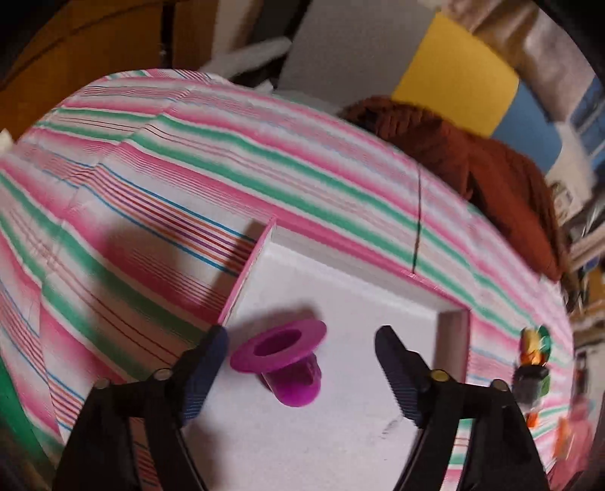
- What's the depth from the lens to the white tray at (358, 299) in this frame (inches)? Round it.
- Approx. 7 in.
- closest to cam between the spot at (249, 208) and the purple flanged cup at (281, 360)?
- The purple flanged cup at (281, 360).
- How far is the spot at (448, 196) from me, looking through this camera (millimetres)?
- Approx. 276 mm.
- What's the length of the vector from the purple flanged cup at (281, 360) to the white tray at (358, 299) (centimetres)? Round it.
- Approx. 9 cm.
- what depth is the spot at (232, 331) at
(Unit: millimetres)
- Approx. 143 mm.
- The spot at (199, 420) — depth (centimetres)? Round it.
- Approx. 11 cm.
